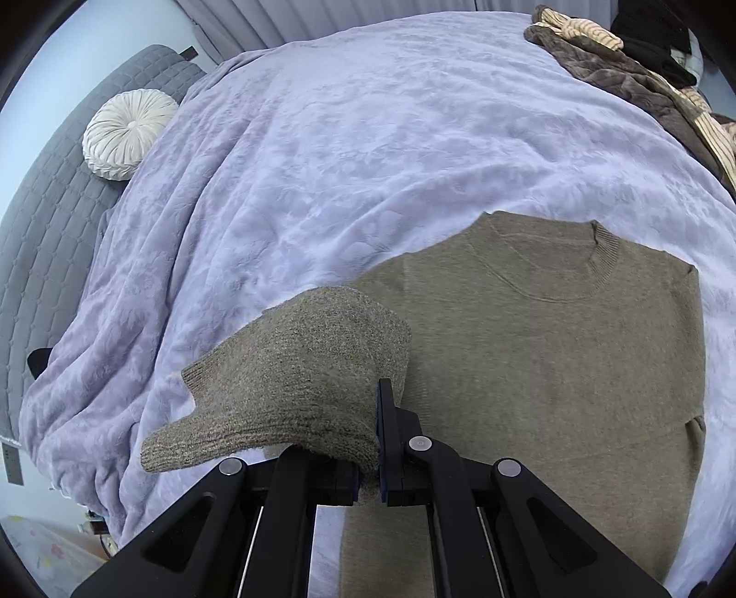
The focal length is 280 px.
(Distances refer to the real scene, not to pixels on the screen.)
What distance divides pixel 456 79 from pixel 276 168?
1.215 feet

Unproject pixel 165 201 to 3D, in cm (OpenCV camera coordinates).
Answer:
(-43.1, -23.8, 44.9)

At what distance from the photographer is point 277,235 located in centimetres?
37.7

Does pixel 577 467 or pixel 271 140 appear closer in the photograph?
pixel 577 467

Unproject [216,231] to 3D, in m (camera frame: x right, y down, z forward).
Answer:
(-0.270, -0.146, 0.431)

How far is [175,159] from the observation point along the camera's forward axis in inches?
19.35

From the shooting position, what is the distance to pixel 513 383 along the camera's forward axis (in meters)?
0.219

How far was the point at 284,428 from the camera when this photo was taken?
0.073m

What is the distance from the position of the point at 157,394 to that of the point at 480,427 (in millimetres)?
422

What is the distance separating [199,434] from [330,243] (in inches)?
11.21

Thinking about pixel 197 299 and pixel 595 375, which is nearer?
pixel 595 375

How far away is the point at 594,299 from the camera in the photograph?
21.2 centimetres

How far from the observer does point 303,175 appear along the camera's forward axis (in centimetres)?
39.0

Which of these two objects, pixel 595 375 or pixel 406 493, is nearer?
pixel 406 493

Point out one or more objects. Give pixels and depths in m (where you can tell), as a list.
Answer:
- sleeve (295, 391): 0.083 m
- sweater (552, 368): 0.211 m
- blanket (322, 138): 0.413 m
- round cushion (129, 136)

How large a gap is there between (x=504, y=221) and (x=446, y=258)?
7.2cm

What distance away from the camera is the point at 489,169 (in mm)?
277

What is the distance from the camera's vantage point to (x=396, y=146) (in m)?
0.359
